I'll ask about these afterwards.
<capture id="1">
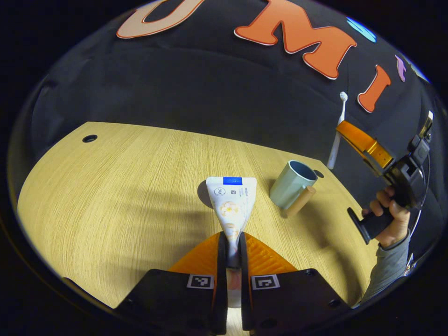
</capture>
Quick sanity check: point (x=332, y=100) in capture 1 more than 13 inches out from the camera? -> yes
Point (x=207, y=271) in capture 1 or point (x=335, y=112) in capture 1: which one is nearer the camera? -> point (x=207, y=271) in capture 1
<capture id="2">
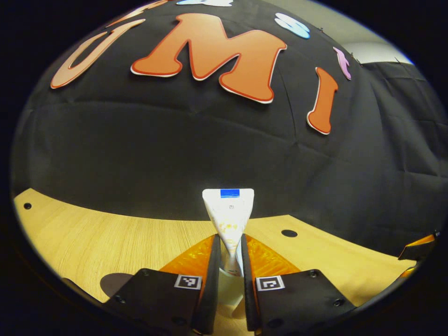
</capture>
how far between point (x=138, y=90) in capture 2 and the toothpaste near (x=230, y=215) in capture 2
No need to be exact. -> about 13 inches
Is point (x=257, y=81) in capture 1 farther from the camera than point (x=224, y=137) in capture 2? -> yes
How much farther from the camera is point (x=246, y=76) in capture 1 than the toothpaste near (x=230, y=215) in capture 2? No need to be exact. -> 12 inches
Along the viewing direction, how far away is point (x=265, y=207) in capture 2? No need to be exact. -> about 20 inches
